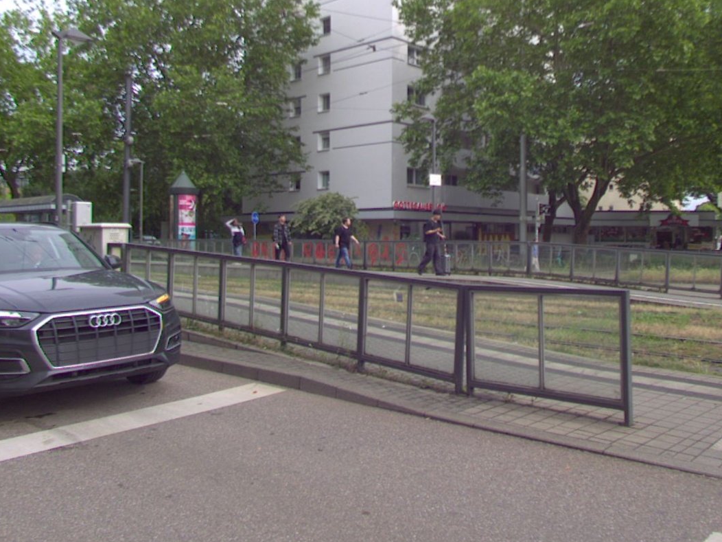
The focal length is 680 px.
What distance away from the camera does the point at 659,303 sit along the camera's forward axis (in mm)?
14411

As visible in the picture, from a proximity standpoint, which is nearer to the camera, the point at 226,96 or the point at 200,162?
the point at 226,96

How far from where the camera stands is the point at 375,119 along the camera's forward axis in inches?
1808

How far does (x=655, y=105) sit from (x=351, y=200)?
68.6 ft

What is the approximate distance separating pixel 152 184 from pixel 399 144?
19485 millimetres

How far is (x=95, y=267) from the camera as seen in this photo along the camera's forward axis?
7.48m

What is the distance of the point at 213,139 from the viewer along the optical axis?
42291 mm

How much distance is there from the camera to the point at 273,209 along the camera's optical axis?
53826 mm

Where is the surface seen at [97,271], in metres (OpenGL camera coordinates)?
(-2.75, 0.01, -7.31)

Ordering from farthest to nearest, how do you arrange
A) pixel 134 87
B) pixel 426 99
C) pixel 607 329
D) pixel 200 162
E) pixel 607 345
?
pixel 134 87, pixel 200 162, pixel 426 99, pixel 607 329, pixel 607 345

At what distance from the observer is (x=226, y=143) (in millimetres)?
41945

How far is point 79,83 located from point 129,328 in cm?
4384

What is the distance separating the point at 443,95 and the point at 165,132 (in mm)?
17947

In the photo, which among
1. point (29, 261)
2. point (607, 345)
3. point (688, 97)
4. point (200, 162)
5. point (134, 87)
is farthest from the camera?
point (134, 87)

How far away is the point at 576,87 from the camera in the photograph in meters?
31.5

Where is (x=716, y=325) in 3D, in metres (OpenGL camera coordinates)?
(5.98, -0.89, -11.34)

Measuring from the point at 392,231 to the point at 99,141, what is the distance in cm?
2007

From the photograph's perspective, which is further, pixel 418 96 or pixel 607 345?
pixel 418 96

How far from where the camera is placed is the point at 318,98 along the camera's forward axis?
49913mm

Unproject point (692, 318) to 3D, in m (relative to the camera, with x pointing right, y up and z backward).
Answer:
(6.18, -0.85, -12.56)

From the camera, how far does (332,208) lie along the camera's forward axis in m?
40.0

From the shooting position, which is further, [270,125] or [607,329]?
[270,125]

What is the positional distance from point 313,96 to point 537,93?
2208cm
